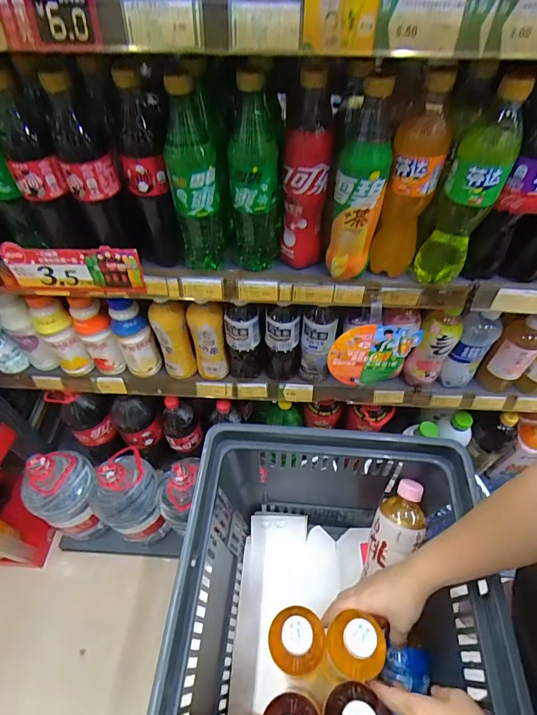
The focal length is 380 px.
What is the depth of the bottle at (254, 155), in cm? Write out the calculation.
Edge pixels: (249, 64), (254, 271)
Actual size ≈ 26.9 cm
Size in the image = √((254 − 249)² + (271 − 64)²) = 207 px
Distance = focal length × actual size ÷ size in the image = 380 × 26.9 ÷ 207 = 49.4 cm
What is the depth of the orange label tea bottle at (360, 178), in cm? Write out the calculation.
Edge pixels: (381, 76), (341, 280)
Actual size ≈ 26.1 cm
Size in the image = √((381 − 341)² + (280 − 76)²) = 208 px
Distance = focal length × actual size ÷ size in the image = 380 × 26.1 ÷ 208 = 47.7 cm
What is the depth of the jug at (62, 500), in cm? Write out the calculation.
Edge pixels: (71, 450), (71, 538)
Actual size ≈ 21.8 cm
Size in the image = 538 − 450 = 88 px
Distance = focal length × actual size ÷ size in the image = 380 × 21.8 ÷ 88 = 94.1 cm
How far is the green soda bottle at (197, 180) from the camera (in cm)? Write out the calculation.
Edge pixels: (176, 67), (207, 270)
Actual size ≈ 26.5 cm
Size in the image = √((207 − 176)² + (270 − 67)²) = 205 px
Distance = focal length × actual size ÷ size in the image = 380 × 26.5 ÷ 205 = 49.1 cm
